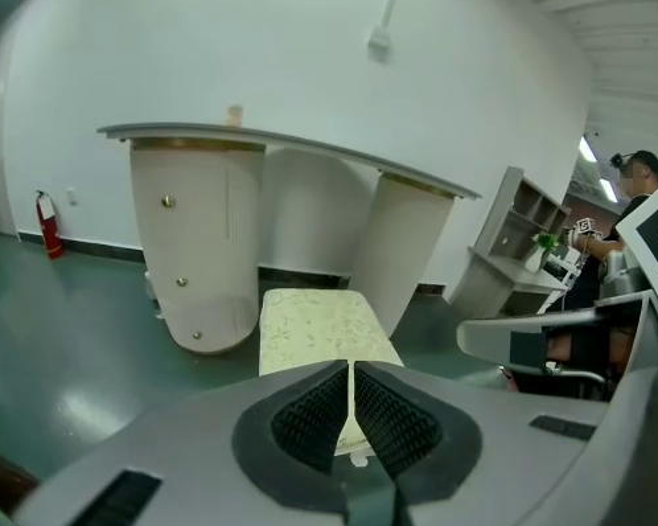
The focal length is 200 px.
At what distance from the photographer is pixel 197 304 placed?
0.55 metres

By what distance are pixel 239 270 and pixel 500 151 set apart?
4.911 ft

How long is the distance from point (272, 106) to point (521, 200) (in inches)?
61.32

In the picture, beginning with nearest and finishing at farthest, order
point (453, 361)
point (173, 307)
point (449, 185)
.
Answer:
point (449, 185) → point (173, 307) → point (453, 361)

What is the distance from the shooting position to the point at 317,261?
3.698 ft

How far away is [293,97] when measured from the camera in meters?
0.71

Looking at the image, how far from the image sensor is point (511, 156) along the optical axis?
34.15 inches

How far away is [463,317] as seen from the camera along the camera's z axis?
116.9 cm

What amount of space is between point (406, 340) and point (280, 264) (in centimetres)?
78.6

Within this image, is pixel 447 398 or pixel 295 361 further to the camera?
pixel 295 361

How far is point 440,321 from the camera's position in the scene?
1.09 m

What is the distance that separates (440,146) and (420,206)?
602 mm

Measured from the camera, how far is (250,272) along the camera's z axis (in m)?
0.68

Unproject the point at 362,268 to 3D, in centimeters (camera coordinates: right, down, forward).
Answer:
(12.8, 2.3, 74.9)

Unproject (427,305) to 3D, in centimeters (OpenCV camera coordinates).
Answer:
(65.5, 29.1, 121.9)

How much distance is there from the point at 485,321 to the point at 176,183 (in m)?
0.55

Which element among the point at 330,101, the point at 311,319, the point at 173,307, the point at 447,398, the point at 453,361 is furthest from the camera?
the point at 453,361

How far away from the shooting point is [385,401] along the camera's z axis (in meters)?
0.08

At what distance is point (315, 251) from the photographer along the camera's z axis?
1097 mm

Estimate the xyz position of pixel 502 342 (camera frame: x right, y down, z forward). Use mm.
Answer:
(93, 44, 81)

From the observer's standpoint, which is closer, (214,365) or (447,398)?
(447,398)

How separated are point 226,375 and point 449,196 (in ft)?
3.18
